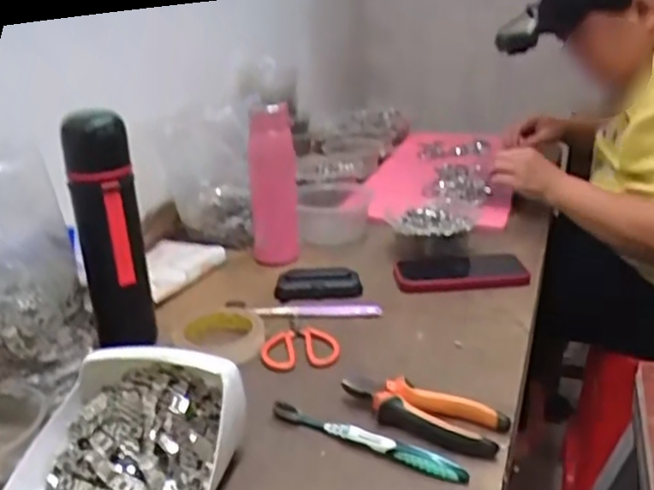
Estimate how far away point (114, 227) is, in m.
0.679
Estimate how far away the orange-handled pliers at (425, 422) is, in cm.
61.6
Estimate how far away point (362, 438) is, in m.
0.583
